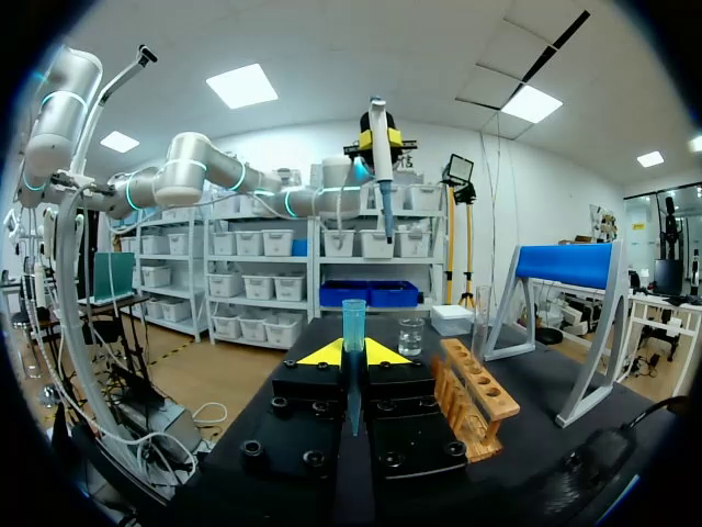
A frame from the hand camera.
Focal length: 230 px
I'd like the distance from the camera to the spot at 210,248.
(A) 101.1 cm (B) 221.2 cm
(B) 221.2 cm
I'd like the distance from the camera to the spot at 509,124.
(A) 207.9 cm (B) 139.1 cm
(A) 207.9 cm
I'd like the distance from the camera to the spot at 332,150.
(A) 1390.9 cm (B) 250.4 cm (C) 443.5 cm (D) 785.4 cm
(B) 250.4 cm
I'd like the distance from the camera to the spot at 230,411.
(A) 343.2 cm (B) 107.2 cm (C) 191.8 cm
(B) 107.2 cm
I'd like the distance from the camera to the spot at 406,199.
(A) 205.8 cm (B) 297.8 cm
(A) 205.8 cm
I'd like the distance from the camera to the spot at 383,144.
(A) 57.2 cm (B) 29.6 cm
(B) 29.6 cm
